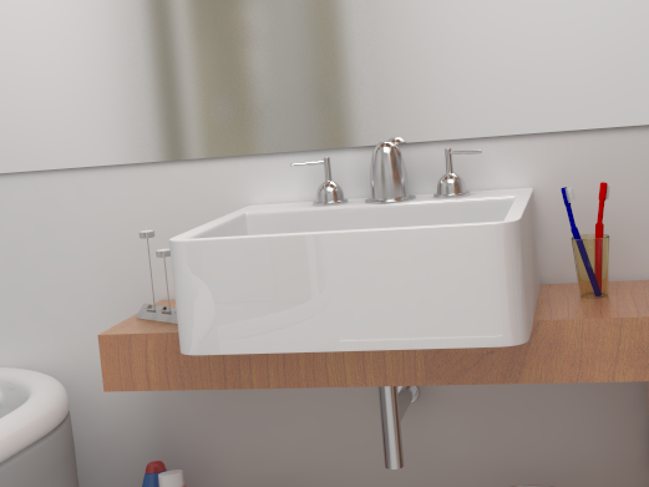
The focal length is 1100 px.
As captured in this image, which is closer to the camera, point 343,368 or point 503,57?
point 343,368

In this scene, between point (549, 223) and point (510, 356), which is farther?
point (549, 223)

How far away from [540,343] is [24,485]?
1068 mm

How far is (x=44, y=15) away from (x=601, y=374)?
152 cm

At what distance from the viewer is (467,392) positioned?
2.53 meters

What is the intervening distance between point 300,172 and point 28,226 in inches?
28.0

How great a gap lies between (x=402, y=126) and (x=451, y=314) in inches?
25.2

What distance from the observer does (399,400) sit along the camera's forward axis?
95.9 inches

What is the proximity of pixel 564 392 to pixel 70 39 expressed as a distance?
55.5 inches

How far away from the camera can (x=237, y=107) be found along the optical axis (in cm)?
254

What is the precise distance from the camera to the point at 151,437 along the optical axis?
2.74m

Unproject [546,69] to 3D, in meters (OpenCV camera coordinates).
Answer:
(0.48, -0.38, 2.37)

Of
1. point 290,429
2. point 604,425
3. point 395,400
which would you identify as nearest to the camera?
point 395,400

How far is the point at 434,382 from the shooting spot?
2.17 metres

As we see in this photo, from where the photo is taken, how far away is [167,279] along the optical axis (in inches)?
105

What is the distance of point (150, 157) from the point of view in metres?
2.61

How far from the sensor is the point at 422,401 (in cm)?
256

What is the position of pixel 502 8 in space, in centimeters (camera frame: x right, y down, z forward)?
(38, -51, 237)

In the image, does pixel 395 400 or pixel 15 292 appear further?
pixel 15 292

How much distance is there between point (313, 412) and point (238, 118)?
71 centimetres

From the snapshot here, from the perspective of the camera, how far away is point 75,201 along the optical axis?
268cm

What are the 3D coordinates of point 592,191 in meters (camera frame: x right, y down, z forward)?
(0.58, -0.11, 2.40)

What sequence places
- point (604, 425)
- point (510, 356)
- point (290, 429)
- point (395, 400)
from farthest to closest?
point (290, 429) → point (604, 425) → point (395, 400) → point (510, 356)
